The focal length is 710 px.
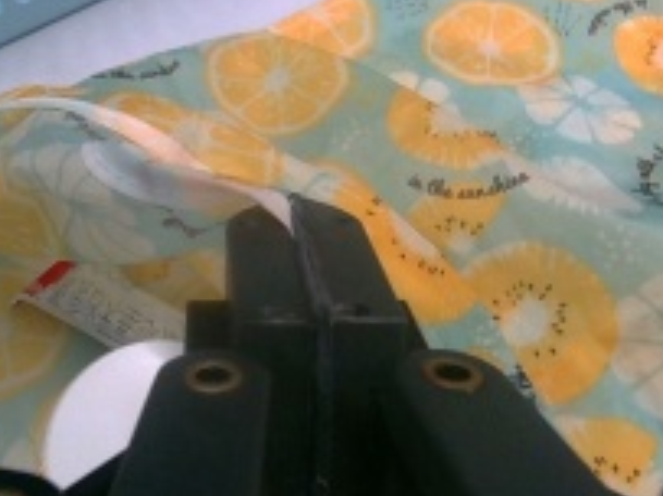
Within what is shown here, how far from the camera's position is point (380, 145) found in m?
0.238

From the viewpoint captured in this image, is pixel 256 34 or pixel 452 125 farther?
pixel 256 34

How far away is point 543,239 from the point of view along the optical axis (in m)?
0.217

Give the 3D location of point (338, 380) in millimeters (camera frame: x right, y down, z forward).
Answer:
(0, 15, 80)

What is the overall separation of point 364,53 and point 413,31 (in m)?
0.023

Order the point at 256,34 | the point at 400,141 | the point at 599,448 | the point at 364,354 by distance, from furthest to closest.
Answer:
the point at 256,34 → the point at 400,141 → the point at 599,448 → the point at 364,354

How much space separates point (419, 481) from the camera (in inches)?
2.59

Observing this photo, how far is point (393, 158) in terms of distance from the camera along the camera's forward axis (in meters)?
0.235

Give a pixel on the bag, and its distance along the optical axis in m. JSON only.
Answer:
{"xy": [592, 158], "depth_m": 0.253}

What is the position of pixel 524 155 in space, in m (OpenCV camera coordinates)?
(0.064, -0.032, 0.253)

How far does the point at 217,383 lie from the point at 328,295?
0.019m

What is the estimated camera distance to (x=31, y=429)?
0.206 meters

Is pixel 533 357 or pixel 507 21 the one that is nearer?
pixel 533 357

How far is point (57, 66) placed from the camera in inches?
11.61

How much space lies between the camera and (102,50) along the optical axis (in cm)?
30.1

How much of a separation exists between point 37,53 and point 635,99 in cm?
24.4

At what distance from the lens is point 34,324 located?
0.738 feet

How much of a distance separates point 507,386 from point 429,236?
6.10 inches
